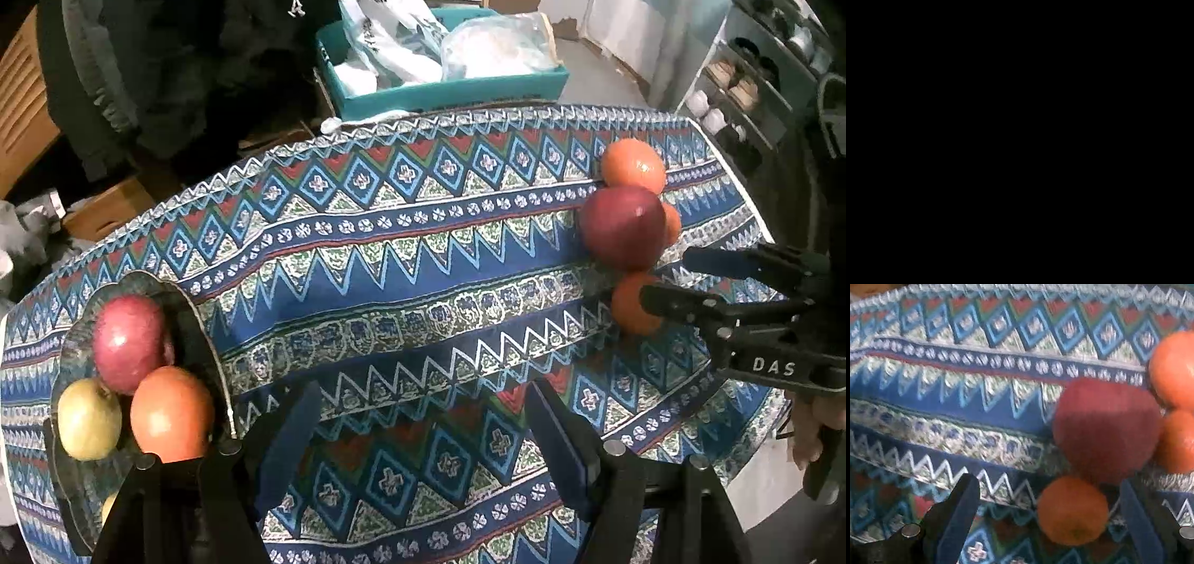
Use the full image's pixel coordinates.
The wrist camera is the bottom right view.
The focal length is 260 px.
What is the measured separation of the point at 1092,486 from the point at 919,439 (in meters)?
0.15

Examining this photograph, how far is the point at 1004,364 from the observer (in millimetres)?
238

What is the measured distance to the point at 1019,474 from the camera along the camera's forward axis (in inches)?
7.97

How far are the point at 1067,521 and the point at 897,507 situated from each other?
0.476 feet

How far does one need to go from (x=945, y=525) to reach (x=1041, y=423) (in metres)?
0.14

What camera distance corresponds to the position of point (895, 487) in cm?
20.6

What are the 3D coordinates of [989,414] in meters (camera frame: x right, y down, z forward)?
(-0.028, -0.008, 0.224)

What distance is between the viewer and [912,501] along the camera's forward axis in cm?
20.3

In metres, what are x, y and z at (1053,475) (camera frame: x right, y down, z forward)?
(0.023, 0.040, 0.197)

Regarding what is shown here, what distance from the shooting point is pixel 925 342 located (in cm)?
25.7

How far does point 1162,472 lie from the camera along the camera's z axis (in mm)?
181

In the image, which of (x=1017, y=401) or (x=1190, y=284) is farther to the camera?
(x=1190, y=284)

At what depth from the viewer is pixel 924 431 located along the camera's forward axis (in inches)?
8.84

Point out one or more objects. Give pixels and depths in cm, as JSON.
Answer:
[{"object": "dark red apple", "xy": [1107, 430], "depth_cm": 14.2}, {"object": "small round orange", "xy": [1073, 511], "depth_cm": 14.8}]

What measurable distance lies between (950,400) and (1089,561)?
0.18 metres

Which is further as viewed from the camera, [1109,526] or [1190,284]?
[1190,284]

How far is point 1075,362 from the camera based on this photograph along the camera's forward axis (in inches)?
8.88

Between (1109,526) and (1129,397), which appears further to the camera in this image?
(1109,526)
